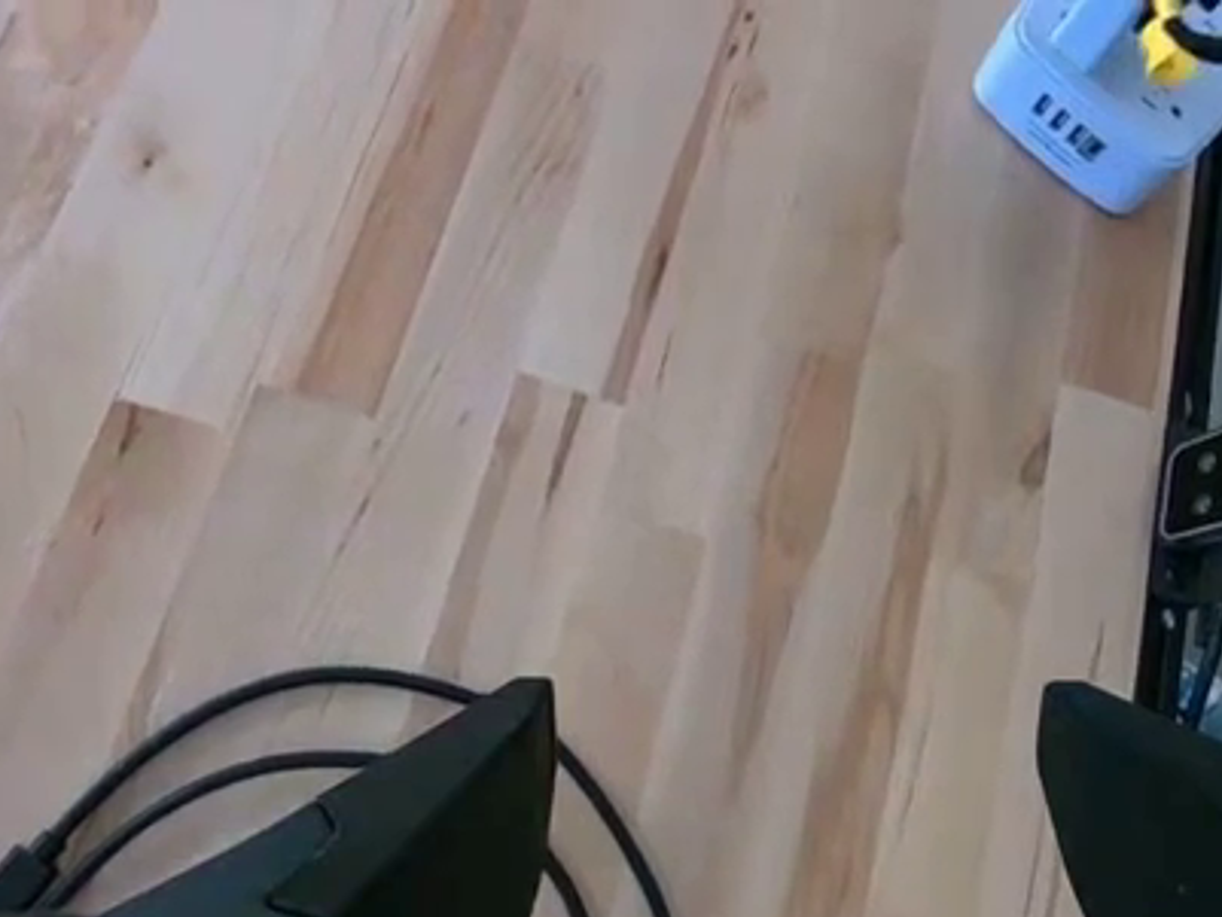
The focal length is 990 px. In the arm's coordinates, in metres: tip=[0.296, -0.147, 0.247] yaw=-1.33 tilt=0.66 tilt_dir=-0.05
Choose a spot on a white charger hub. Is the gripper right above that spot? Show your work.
White charger hub: at (1113, 126)
Spot straight below the gripper: (591, 804)
Gap right in the image ≈ 0.208 m
Gap up in the image ≈ 0.277 m
Image right, in the arm's axes = (cos(yaw), sin(yaw)) = (cos(-1.33), sin(-1.33)) = (0.238, -0.971)
Image up, in the arm's axes = (-sin(yaw), cos(yaw)) = (0.971, 0.238)
Move = gap right × image right + gap up × image up = 0.208 × (0.238, -0.971) + 0.277 × (0.971, 0.238) = (0.318, -0.136) m
Target = tip + move = (0.296, -0.147) + (0.318, -0.136) = (0.614, -0.283) m
Length of the move = √(0.318² + (-0.136)²) = 0.346 m
Lined up (within 0.02 m)? 0.346 ≥ 0.02, so no
